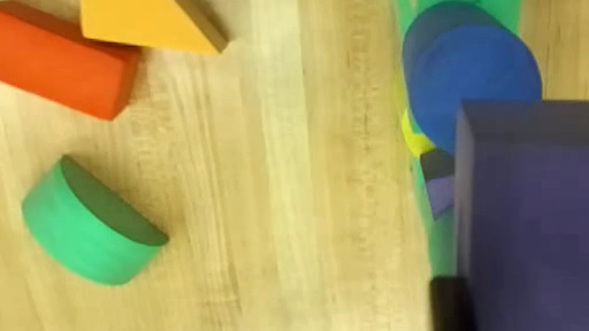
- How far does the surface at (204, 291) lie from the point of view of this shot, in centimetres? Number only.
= 55.1
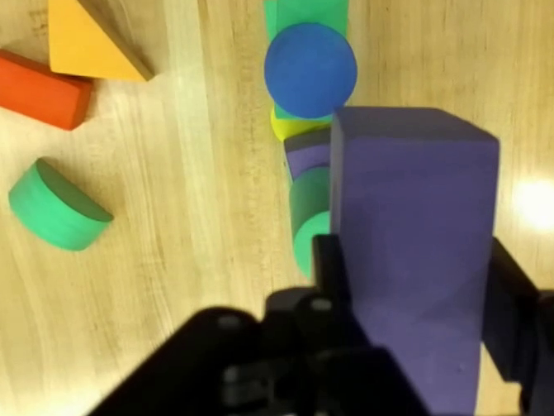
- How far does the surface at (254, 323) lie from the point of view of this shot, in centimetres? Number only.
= 12.0
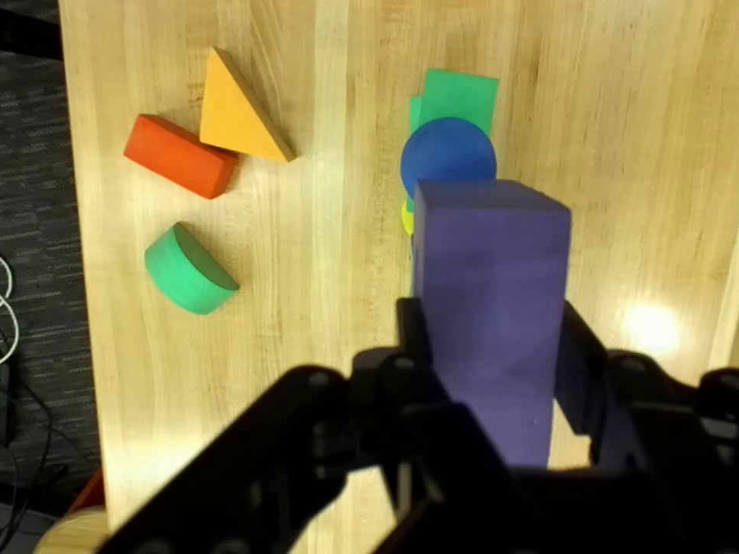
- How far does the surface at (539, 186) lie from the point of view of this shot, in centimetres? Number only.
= 49.0
